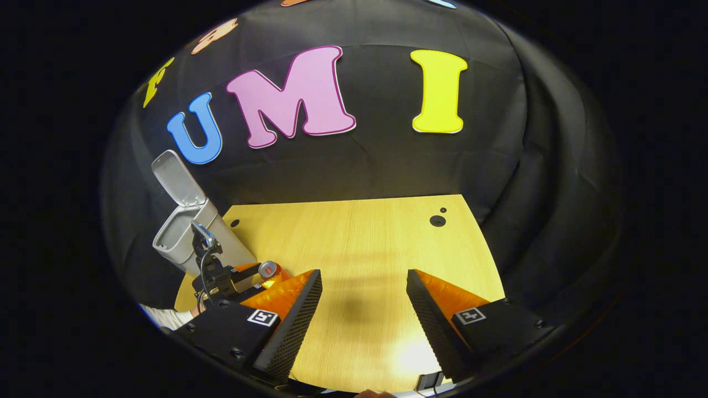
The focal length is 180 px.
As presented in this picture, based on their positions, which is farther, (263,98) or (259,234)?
(259,234)

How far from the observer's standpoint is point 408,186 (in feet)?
2.048

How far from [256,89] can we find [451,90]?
535 mm

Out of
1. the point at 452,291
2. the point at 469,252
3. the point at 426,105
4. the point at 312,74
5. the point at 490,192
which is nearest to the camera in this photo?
the point at 452,291

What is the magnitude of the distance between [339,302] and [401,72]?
2.215ft

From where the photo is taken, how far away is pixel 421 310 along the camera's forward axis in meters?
0.092

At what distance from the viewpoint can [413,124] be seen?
430 mm

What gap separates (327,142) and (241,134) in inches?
12.00

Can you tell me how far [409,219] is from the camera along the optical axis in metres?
0.588

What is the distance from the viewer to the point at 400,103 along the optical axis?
383 mm

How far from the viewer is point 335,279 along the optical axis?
0.445 metres

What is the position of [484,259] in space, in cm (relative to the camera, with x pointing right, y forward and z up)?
(38.3, 39.7, -18.7)

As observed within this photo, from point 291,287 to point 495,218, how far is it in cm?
80.4

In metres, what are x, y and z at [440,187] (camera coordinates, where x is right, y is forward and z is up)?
(0.322, 0.612, 0.069)

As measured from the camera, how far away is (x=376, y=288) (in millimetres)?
407

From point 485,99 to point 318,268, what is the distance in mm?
748

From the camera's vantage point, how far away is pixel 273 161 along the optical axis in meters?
0.558

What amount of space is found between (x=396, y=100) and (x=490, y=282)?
61.0cm

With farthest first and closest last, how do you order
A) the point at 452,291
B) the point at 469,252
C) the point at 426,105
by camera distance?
1. the point at 469,252
2. the point at 426,105
3. the point at 452,291

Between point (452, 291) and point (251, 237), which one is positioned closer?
point (452, 291)

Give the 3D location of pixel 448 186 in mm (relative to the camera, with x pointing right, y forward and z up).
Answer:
(352, 604, 74)

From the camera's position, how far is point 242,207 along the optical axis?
2.574 feet

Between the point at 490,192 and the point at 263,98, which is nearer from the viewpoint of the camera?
the point at 263,98
